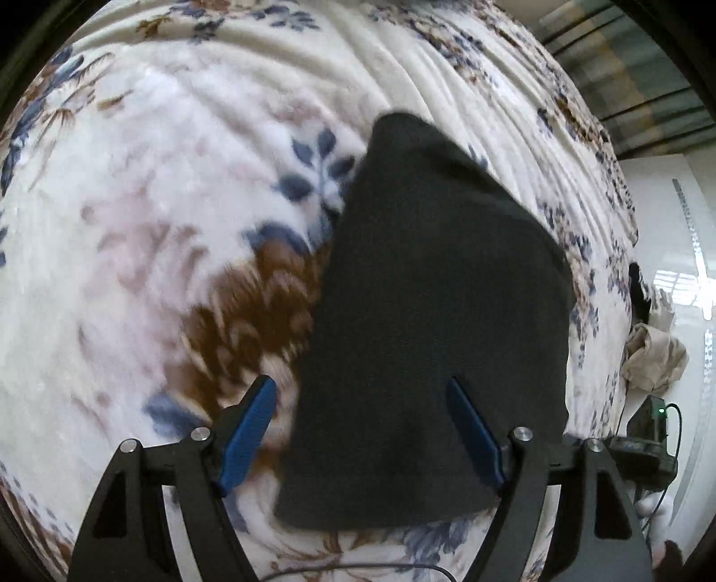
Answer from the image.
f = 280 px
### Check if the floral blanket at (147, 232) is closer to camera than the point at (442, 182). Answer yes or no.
Yes

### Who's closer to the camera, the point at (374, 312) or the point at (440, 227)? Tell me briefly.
That would be the point at (374, 312).

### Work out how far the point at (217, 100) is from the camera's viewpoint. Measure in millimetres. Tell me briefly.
I'd estimate 128 millimeters.

